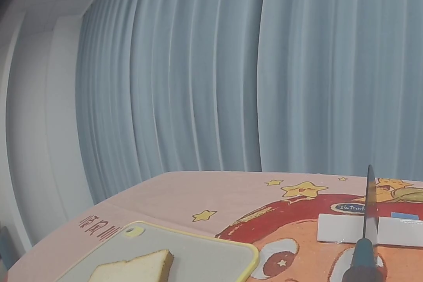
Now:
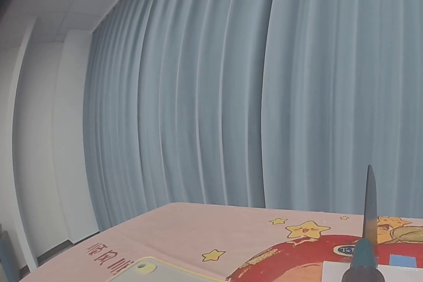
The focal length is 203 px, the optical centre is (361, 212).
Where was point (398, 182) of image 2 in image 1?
[399, 150]
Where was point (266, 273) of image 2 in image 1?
[258, 230]
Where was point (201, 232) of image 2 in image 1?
[193, 195]
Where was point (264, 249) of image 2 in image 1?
[258, 208]
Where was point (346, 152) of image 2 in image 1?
[345, 118]
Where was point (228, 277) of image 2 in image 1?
[218, 235]
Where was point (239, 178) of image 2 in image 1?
[234, 148]
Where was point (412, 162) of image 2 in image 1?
[414, 129]
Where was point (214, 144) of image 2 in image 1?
[208, 114]
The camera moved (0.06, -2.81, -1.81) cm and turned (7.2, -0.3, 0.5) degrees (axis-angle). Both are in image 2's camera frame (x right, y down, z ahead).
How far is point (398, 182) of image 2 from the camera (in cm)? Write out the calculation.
Same point in image 1: (399, 150)
Lens distortion: small
With the camera's turn undone = (399, 150) rotated by (-7.2, 0.3, -0.5) degrees = (399, 177)
Disparity in y = 177 - 182 = -5 px, too small to triangulate
Estimated depth ≈ 89.8 cm
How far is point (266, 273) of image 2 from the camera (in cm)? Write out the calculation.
Same point in image 1: (258, 230)
Lens distortion: too large to triangulate
Estimated depth ≈ 23.8 cm
